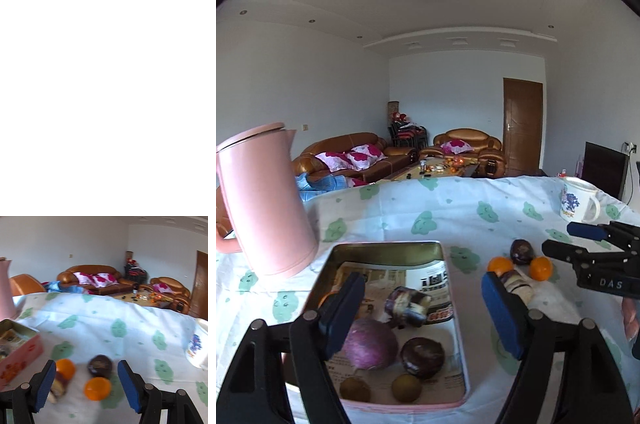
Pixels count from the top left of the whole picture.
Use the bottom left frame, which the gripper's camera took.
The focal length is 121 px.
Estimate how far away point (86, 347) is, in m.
0.266
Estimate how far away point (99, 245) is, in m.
2.858
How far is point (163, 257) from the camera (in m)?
2.782
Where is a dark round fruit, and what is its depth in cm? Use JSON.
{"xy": [100, 368], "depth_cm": 18.8}
